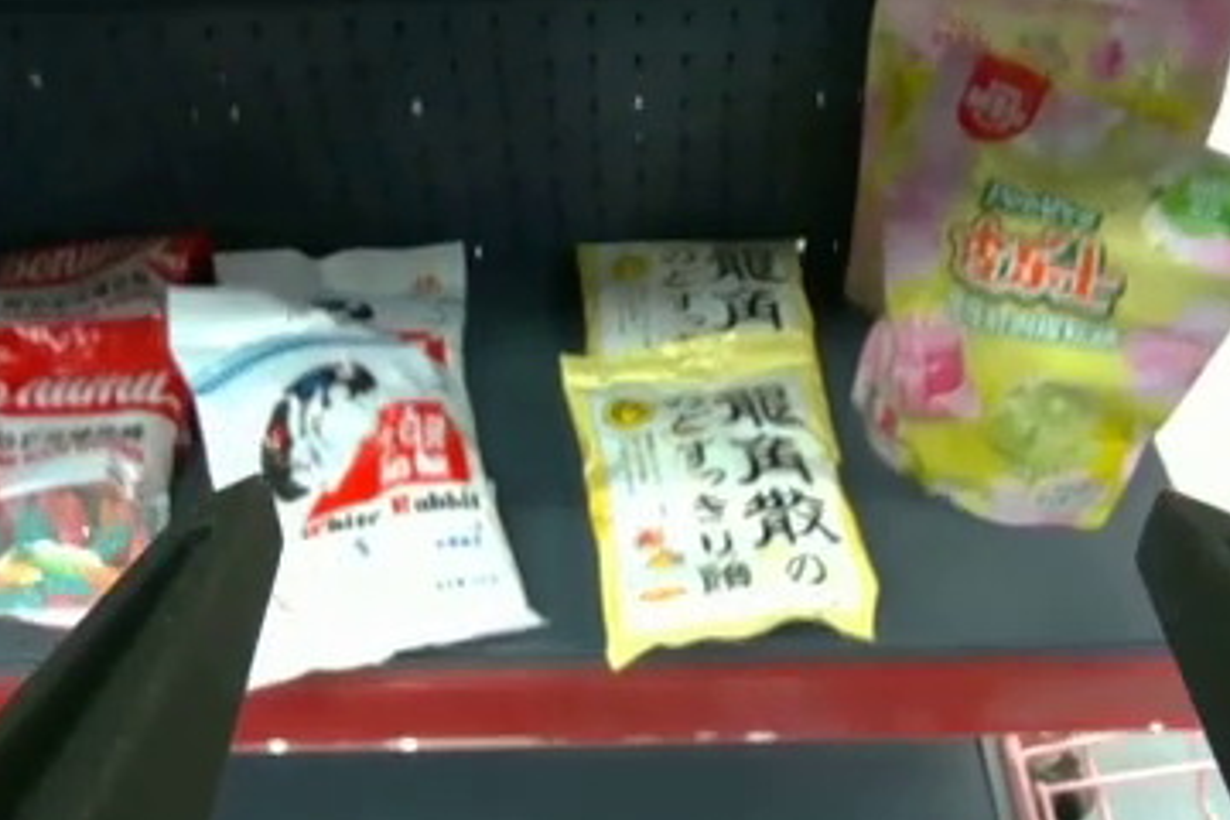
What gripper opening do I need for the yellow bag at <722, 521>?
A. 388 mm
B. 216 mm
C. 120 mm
C.
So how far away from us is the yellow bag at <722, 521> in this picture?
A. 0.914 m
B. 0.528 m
B.
